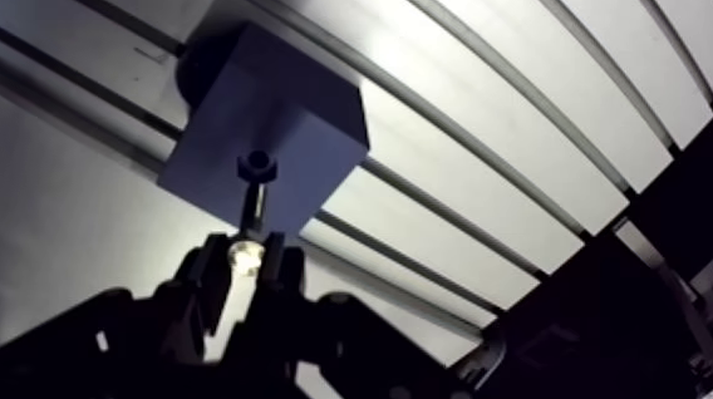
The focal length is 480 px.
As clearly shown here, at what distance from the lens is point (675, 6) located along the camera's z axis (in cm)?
24.1

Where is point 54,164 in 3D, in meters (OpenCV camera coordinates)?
(-0.199, -0.023, 0.272)

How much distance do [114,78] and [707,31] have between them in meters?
0.387

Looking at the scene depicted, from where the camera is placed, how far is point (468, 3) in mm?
244

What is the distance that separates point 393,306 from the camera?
14.19 inches

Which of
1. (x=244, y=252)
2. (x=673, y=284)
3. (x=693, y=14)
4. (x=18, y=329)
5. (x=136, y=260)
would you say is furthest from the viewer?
(x=673, y=284)

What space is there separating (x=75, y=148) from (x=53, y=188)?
43 millimetres

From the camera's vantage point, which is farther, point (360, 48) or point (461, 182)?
point (461, 182)

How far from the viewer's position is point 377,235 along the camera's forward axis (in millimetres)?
334

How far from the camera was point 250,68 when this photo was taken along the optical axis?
0.644ft

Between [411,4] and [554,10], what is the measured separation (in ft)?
0.292

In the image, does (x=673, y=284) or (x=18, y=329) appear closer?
(x=18, y=329)

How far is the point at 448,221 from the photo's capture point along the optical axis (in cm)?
33.2

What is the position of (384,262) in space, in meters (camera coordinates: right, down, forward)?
(0.021, 0.046, 0.352)

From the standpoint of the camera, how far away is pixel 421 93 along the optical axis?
0.899ft

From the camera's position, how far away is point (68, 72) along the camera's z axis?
253mm

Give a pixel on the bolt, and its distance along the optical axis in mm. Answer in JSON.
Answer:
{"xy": [251, 195], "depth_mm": 194}

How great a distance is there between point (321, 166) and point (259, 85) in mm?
47
